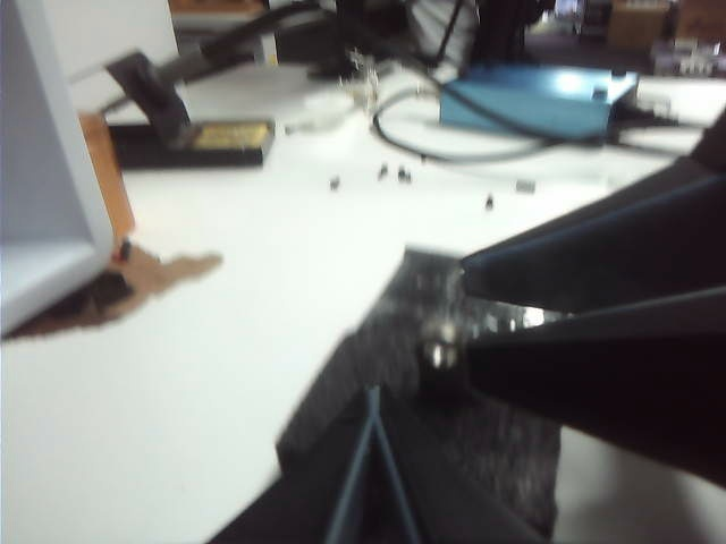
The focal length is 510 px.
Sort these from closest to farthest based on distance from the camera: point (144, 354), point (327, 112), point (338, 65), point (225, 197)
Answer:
1. point (144, 354)
2. point (225, 197)
3. point (327, 112)
4. point (338, 65)

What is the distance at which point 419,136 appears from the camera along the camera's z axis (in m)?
0.426

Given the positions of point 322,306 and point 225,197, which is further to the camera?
point 225,197

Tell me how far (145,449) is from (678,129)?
1.318 ft

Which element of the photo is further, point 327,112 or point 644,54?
point 644,54

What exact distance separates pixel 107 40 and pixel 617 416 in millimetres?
574

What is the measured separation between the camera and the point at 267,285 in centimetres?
25.3

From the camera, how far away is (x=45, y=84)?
207 mm

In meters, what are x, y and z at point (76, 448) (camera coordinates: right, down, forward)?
(-0.102, 0.060, 0.177)

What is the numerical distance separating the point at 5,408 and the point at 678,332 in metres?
0.222

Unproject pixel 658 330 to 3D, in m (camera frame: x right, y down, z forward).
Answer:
(0.041, 0.008, 0.074)

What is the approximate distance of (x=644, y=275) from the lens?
106 millimetres

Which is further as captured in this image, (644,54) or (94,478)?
(644,54)

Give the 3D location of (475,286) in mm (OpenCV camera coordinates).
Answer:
(23, 3, 114)

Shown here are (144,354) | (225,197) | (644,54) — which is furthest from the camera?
(644,54)

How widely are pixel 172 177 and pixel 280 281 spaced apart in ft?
0.557

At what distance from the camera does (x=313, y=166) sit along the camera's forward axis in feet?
1.256

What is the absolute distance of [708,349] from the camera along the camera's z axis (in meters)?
0.069

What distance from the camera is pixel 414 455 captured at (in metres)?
0.073

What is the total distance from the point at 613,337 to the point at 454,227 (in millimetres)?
222

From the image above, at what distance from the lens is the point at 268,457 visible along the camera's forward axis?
0.168m

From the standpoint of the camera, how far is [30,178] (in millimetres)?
226

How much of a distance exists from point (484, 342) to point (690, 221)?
0.049m
